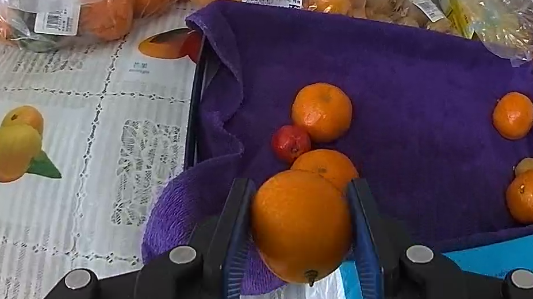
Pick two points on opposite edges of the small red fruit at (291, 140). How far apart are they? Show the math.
True size ≈ 2.4 cm
Endpoints: (275, 153), (305, 130)
Size in the image = √((305 - 275)² + (153 - 130)²) = 38 px
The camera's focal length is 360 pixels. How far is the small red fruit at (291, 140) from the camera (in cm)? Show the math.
Distance = focal length · true size / size in the image = 360 · 2.4 / 38 = 22.7 cm
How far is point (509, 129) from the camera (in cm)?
28.0
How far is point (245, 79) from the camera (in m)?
0.269
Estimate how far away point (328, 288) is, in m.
0.149
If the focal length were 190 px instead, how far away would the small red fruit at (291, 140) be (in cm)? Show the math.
Distance = focal length · true size / size in the image = 190 · 2.4 / 38 = 12.0 cm
